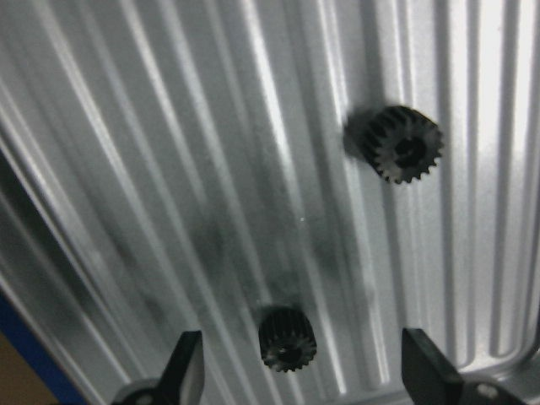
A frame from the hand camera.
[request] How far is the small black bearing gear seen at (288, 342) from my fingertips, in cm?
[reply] 1.8 cm
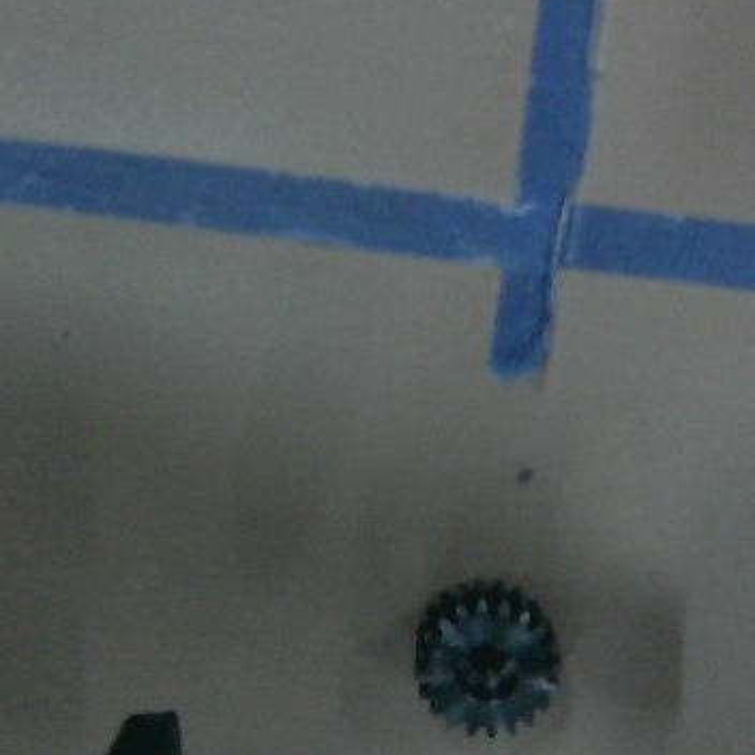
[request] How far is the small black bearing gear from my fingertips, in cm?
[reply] 1.3 cm
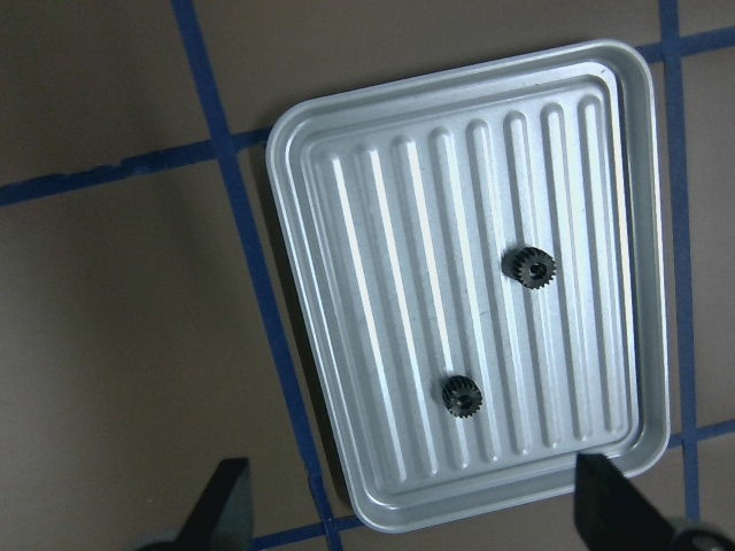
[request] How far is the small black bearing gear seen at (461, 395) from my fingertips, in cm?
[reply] 15.1 cm
